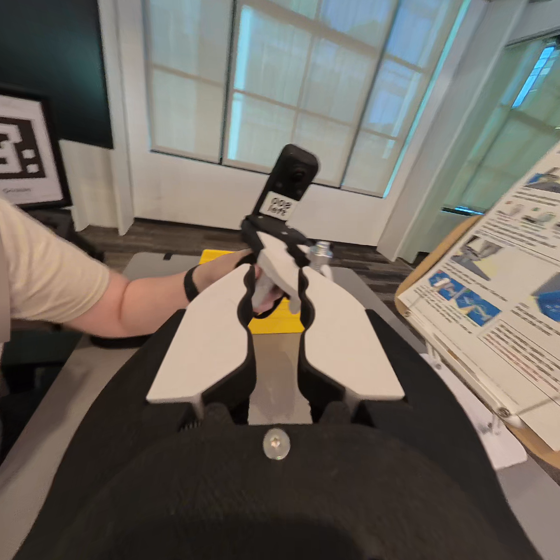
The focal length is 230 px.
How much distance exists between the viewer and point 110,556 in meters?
0.037

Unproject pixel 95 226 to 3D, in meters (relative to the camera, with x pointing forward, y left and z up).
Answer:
(2.388, 1.878, 0.544)

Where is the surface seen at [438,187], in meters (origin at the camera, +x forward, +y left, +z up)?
(3.044, -2.054, 1.204)

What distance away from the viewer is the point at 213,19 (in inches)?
81.18

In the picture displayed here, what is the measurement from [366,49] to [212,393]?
3499 millimetres

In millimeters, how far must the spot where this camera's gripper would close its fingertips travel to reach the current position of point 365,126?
3392

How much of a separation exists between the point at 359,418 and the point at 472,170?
15.444 feet

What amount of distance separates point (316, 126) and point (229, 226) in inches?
60.98

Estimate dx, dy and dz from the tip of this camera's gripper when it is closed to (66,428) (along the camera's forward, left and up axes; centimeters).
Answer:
(15.8, 27.4, -19.8)

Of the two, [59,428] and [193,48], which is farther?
[193,48]

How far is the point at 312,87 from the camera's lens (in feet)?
8.163

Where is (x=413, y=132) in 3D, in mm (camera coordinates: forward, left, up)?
(2919, -1662, 1828)

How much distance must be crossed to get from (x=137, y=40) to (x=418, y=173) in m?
3.241

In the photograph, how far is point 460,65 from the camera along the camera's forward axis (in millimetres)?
2612

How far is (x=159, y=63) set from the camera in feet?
6.964

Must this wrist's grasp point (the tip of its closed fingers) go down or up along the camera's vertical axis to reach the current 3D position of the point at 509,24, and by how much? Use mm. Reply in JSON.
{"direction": "up", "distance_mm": 2384}

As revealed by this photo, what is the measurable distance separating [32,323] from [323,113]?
10.070 feet

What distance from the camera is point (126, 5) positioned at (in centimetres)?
186.3

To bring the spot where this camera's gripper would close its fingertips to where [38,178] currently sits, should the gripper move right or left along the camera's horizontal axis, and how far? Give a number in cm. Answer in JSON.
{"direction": "left", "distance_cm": 71.2}

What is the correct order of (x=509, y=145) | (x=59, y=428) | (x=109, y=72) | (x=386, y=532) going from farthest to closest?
(x=509, y=145)
(x=109, y=72)
(x=59, y=428)
(x=386, y=532)

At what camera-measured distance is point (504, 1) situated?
2250 mm

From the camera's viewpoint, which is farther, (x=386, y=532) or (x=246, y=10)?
(x=246, y=10)

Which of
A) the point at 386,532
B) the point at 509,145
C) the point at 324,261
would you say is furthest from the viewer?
the point at 509,145

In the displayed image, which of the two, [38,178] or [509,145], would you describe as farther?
[509,145]

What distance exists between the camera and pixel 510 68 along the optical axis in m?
2.447

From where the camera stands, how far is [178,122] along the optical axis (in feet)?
7.765

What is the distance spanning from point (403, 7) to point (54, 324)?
151.81 inches
